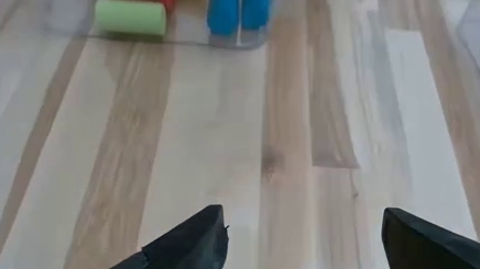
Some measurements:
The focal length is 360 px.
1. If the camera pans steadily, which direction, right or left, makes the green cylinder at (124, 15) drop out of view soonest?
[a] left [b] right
b
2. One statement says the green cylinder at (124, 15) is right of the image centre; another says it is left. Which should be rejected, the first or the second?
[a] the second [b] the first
b
